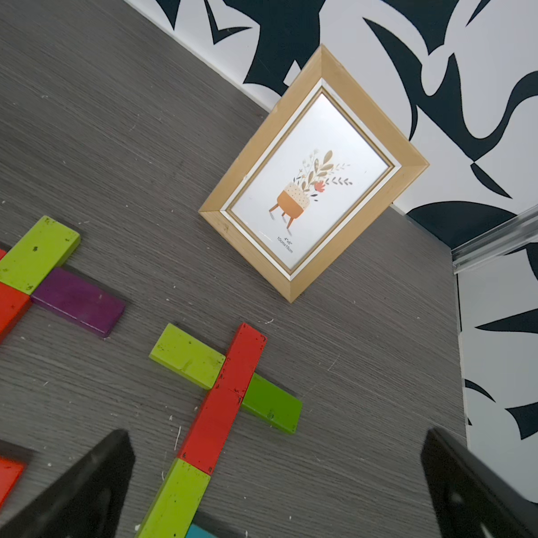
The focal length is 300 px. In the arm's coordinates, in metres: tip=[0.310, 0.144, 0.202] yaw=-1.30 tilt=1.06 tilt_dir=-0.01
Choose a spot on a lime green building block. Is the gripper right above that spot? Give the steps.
Lime green building block: pixel (171, 510)
Going straight down, the gripper lands at: (182, 452)
Gap right in the image ~ -0.001 m
Gap up in the image ~ -0.034 m
Image right, in the arm's axes = (cos(yaw), sin(yaw)) = (cos(-1.30), sin(-1.30)) = (0.267, -0.964)
Image up, in the arm's axes = (-sin(yaw), cos(yaw)) = (0.964, 0.267)
Move = gap right * image right + gap up * image up = -0.001 * (0.267, -0.964) + (-0.034) * (0.964, 0.267) = (-0.033, -0.008) m
Goal = tip + move = (0.310, 0.144) + (-0.033, -0.008) = (0.277, 0.136) m
Length of the move = sqrt((-0.033)**2 + (-0.008)**2) = 0.034 m
Lined up (within 0.02 m)? 0.034 >= 0.02, so no
